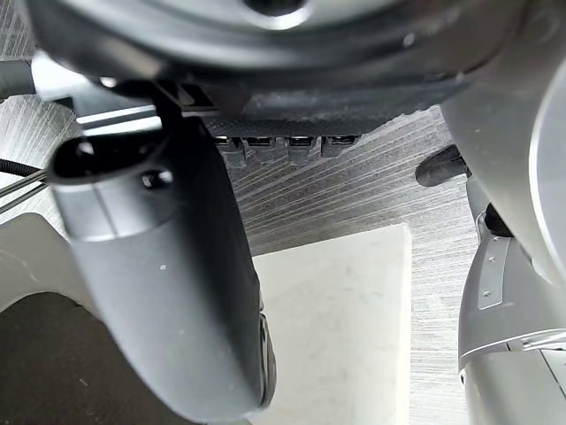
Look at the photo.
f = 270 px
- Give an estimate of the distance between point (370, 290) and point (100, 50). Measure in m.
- 0.591 m
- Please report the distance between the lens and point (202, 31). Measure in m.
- 0.038 m from the camera.
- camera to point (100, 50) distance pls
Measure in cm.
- Estimated at 4.1 cm.
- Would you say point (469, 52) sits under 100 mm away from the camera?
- yes
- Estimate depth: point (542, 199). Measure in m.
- Depth: 0.090 m.
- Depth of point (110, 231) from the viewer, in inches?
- It's 1.7 in away.
